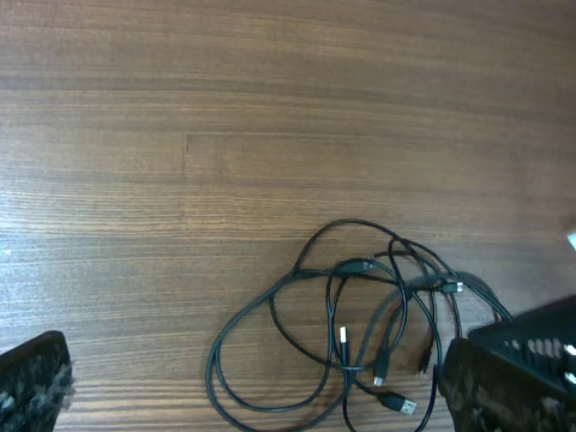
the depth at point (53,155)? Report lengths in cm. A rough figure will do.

33 centimeters

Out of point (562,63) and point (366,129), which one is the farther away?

point (562,63)

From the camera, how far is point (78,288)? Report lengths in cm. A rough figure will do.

31 centimeters

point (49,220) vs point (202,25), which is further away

point (202,25)

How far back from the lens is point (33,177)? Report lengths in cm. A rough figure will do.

33 centimeters

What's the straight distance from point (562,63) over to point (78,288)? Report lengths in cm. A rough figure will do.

63 centimeters

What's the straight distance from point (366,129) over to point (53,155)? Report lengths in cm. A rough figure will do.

31 centimeters

